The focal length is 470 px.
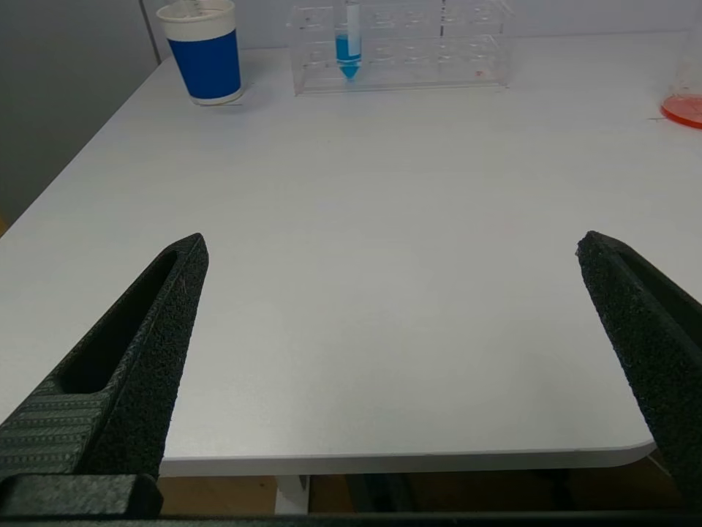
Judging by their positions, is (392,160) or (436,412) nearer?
(436,412)

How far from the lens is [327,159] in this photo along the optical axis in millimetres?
416

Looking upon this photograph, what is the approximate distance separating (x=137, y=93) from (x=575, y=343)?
21.52 inches

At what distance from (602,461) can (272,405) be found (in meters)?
0.157

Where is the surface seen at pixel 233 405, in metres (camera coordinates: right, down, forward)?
(-0.060, 0.072, 0.242)

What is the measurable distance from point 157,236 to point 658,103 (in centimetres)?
47.7

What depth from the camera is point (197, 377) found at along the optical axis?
0.256 meters

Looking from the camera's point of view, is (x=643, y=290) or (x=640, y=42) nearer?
(x=643, y=290)

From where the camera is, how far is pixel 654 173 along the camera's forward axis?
0.367 meters

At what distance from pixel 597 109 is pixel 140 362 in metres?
0.493

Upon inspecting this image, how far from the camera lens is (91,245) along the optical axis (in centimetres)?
35.0

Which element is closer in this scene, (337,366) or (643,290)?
(643,290)

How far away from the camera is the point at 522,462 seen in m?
0.212

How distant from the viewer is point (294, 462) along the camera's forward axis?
219 millimetres

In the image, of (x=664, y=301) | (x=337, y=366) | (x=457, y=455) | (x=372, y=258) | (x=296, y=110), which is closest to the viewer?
(x=664, y=301)

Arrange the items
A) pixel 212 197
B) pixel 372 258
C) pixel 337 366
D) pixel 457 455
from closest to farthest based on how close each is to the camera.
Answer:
1. pixel 457 455
2. pixel 337 366
3. pixel 372 258
4. pixel 212 197

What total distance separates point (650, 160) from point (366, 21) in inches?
14.53

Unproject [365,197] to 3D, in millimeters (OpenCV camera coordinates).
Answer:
(12, -52, 369)

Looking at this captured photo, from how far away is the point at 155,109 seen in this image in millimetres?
522

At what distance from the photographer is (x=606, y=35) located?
60.6 centimetres

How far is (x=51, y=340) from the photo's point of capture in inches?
11.19

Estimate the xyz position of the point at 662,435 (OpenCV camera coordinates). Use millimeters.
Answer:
(58, 32, 86)

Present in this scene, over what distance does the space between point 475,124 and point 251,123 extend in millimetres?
223
